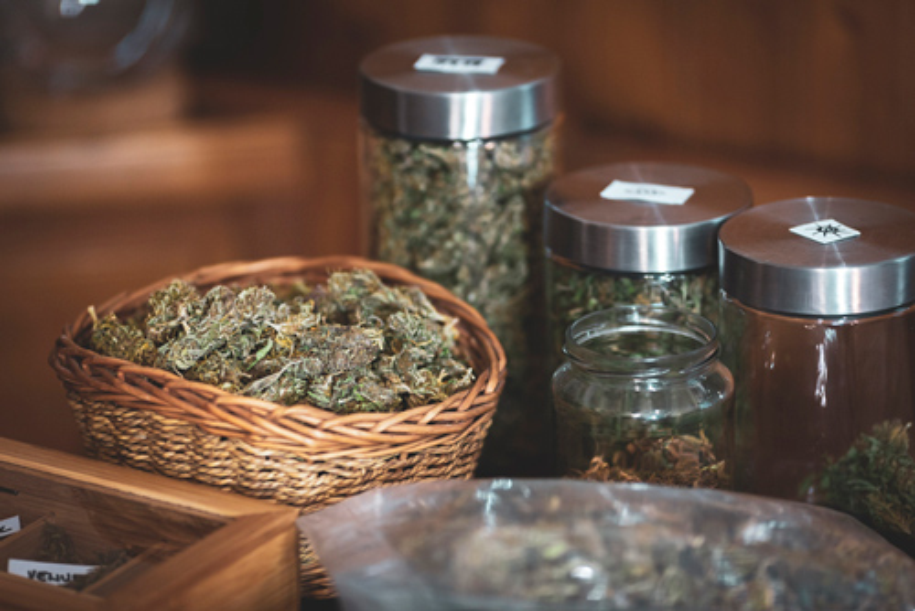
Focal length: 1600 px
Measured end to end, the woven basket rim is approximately 208 millimetres.
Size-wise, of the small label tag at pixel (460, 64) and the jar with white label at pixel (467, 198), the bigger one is the jar with white label.
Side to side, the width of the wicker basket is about 195 millimetres.
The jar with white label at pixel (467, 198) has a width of 107 millimetres.
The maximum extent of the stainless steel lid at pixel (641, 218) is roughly 107 millimetres.
